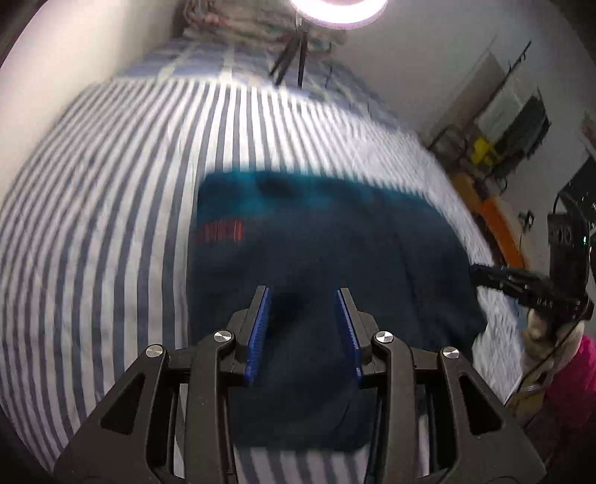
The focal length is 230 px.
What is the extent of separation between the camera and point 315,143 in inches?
14.49

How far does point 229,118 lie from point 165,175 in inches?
6.53

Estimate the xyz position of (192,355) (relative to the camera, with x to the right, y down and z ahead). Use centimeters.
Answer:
(-3.9, 4.3, 6.8)

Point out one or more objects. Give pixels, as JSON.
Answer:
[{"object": "tripod", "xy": [302, 57]}, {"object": "dark teal garment", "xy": [335, 231]}, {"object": "striped bed sheet", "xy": [93, 205]}, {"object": "ring light", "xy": [339, 7]}]

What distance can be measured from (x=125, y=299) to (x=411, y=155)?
0.65 metres

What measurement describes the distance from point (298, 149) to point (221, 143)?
4.76 inches

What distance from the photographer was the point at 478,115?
51.14 inches

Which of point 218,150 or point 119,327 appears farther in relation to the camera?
point 218,150

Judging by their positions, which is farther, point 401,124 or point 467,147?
point 467,147

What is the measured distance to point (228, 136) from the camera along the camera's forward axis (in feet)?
0.96

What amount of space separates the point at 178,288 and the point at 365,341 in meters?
0.15

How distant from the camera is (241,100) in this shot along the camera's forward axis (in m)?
0.37

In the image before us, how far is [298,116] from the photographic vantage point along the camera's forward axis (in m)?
0.41

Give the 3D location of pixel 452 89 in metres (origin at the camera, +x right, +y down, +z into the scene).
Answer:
(1.444, -1.390, 1.444)

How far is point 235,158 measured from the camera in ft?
0.90

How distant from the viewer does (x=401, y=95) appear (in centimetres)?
154.0

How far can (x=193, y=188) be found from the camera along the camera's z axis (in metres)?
0.22
